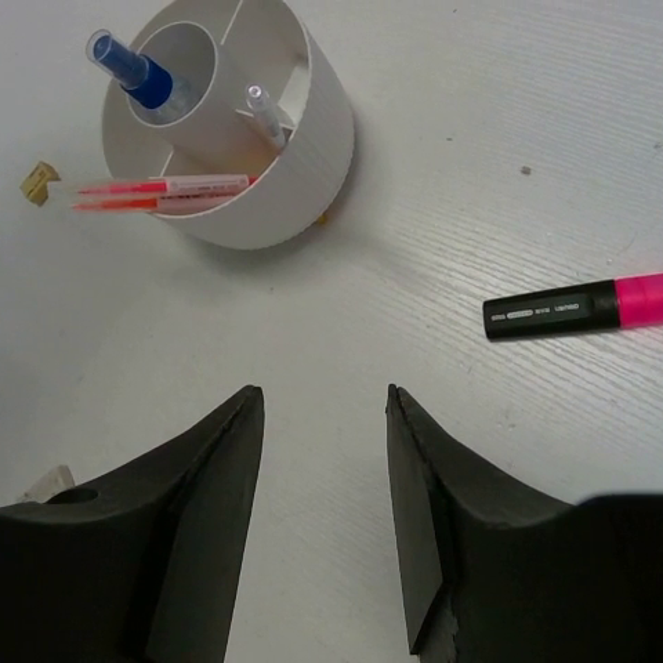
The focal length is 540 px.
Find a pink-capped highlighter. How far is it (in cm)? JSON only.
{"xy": [633, 300], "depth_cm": 28.9}
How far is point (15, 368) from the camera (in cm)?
47.6
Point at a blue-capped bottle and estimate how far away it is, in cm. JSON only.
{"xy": [167, 97], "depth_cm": 28.9}
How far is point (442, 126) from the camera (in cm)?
36.0
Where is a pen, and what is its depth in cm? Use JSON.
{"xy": [258, 102], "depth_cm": 22.1}
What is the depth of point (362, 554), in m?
0.34
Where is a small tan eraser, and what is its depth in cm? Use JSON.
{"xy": [35, 189], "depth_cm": 48.0}
